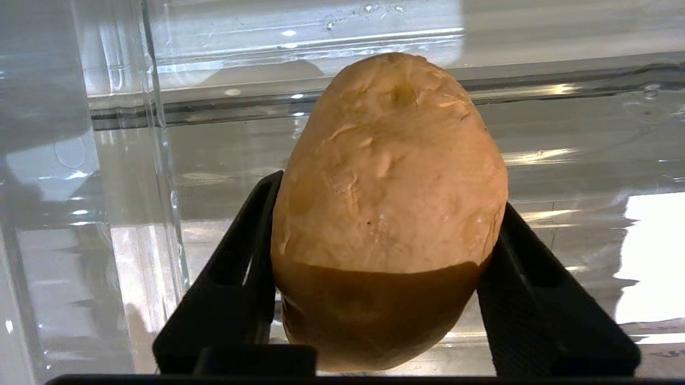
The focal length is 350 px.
Please tell me the depth of pixel 89,65 as seen from the camera.

153 mm

does the camera sit more than 300 mm from pixel 545,23

No

Estimate how far pixel 89,65 lies from pixel 103,60 in the physical scene.

7 mm

For this image, determine the depth of pixel 149,56.

152 mm

Report the depth value at pixel 374,15.

141 mm

So how far away from us is pixel 215,69 in this picture?

156 mm

